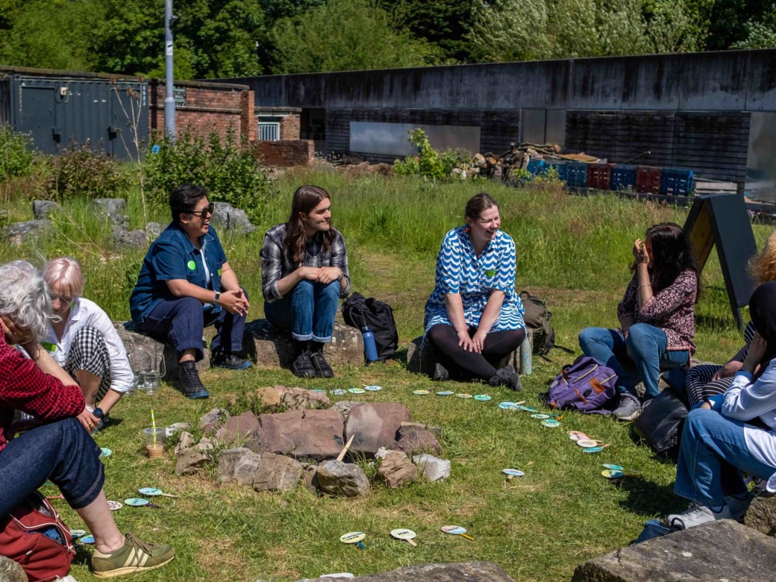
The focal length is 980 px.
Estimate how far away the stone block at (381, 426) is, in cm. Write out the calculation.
Edge pixels: (346, 419), (411, 418)
True span ≈ 37.3 cm
Span in the image = √((411 - 346)² + (419 - 418)²) = 65 px
Depth = focal length × true span / span in the image = 980 × 37.3 / 65 = 562.4 cm
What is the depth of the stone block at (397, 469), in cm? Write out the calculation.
Edge pixels: (376, 473), (417, 473)
True span ≈ 21.6 cm
Span in the image = 417 - 376 = 41 px
Depth = focal length × true span / span in the image = 980 × 21.6 / 41 = 516.3 cm
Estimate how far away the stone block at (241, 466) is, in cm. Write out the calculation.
Edge pixels: (217, 466), (258, 466)
True span ≈ 21.9 cm
Span in the image = 258 - 217 = 41 px
Depth = focal length × true span / span in the image = 980 × 21.9 / 41 = 523.5 cm
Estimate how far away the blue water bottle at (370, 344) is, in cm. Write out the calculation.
Edge pixels: (366, 325), (372, 362)
True span ≈ 30.1 cm
Span in the image = √((372 - 366)² + (362 - 325)²) = 37 px
Depth = focal length × true span / span in the image = 980 × 30.1 / 37 = 797.2 cm
